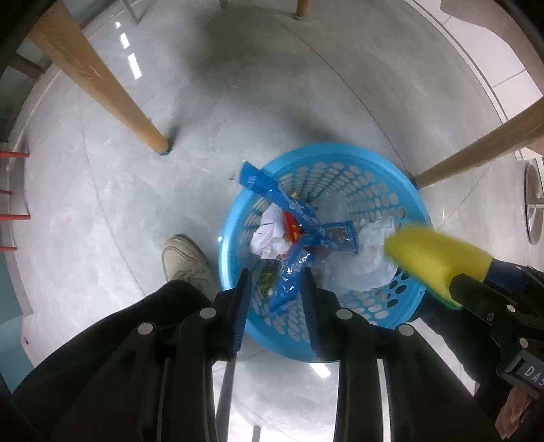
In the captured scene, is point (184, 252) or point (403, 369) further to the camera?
point (184, 252)

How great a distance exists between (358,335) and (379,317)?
225 mm

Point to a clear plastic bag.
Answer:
[360, 269]

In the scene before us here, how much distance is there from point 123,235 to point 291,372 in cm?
57.8

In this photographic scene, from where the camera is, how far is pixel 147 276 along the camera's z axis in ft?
1.45

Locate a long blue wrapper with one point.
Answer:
(289, 204)

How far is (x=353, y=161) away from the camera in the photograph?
0.716 feet

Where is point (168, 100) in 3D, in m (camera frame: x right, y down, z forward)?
(-0.280, -0.324, 0.427)

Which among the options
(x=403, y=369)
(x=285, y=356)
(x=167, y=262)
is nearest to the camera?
(x=403, y=369)

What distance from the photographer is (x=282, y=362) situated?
46.4 cm

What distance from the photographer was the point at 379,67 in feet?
1.39

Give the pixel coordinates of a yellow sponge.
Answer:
(435, 258)

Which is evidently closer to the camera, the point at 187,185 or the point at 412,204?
the point at 412,204

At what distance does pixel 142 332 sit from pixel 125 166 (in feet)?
1.77

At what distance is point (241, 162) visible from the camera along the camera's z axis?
17.00 inches

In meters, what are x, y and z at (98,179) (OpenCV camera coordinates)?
(-0.515, -0.128, 0.433)

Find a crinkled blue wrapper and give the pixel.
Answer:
(289, 282)

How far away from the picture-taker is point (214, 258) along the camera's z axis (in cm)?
44.0

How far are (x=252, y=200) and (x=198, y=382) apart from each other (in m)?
0.18

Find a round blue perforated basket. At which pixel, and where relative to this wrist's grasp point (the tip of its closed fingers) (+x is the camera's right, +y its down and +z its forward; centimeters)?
(235, 211), offset (-4.0, -4.7, 7.5)

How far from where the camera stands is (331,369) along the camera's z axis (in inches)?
18.26

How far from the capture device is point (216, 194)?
43.4 cm
